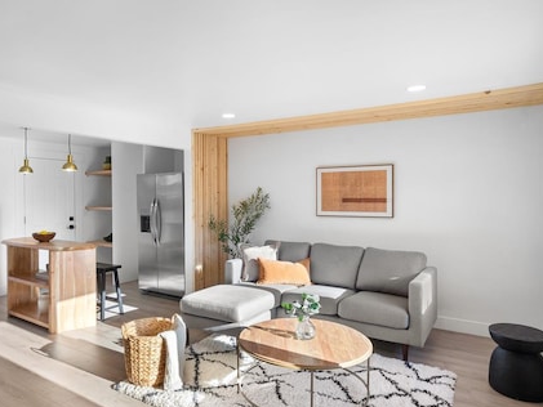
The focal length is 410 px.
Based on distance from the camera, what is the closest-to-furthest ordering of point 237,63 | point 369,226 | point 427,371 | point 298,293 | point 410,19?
point 410,19 < point 237,63 < point 427,371 < point 298,293 < point 369,226

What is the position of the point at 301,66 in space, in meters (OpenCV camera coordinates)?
(0.20, -0.98, 2.95)

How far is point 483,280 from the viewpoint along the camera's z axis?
4378 mm

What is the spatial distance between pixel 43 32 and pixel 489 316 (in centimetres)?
464

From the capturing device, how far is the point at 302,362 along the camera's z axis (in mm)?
2468

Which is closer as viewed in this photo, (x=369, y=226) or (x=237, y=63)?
(x=237, y=63)

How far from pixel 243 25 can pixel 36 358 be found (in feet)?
10.8

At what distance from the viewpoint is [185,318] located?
3798 mm

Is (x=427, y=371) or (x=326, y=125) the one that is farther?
(x=326, y=125)

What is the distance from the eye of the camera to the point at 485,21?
7.52ft

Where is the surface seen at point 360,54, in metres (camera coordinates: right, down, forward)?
(0.57, -0.97, 2.74)

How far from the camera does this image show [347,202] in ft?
16.4

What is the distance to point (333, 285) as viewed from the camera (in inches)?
177

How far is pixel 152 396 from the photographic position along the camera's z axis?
2.80 meters

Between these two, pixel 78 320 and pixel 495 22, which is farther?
pixel 78 320

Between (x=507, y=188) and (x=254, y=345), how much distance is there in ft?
10.2

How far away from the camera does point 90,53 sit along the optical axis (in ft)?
8.34

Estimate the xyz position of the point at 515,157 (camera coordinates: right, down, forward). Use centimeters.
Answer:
(238, -45, 422)

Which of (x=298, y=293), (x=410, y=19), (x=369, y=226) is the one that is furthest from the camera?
(x=369, y=226)

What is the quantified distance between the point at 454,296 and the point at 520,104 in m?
2.04

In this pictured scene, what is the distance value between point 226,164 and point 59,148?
111 inches

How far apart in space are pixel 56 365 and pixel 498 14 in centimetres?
400

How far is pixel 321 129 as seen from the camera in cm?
518
